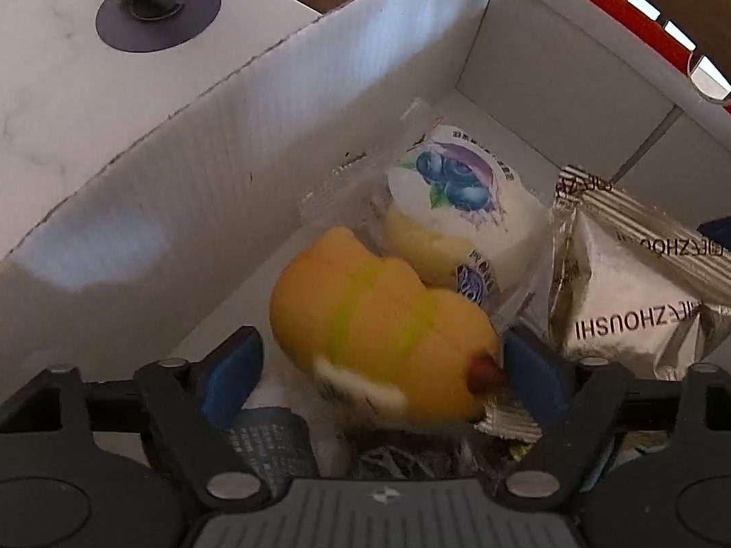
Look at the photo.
When handing tools across in bottom-to-top image order, which of the yellow squishy toy or the blueberry bun packet at (457, 196) passes over first?

The yellow squishy toy.

If a printed copy of the photo were rotated by 180 degrees twice, where would the white cardboard box at (226, 142) be, left or right?

Left.

